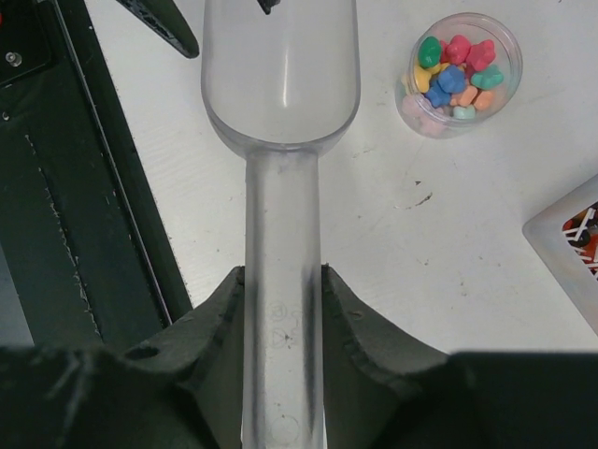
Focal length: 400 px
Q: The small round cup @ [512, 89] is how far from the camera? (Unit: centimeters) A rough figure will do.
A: 31 cm.
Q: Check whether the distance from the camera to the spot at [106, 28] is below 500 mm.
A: Yes.
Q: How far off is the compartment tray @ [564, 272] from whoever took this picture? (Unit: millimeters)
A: 329 mm.
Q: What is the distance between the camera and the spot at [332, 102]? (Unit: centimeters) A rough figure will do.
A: 14 cm.
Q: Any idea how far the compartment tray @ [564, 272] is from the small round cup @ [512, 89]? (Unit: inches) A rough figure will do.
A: 6 in.
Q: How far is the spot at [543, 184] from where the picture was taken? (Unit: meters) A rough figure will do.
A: 0.36 m.
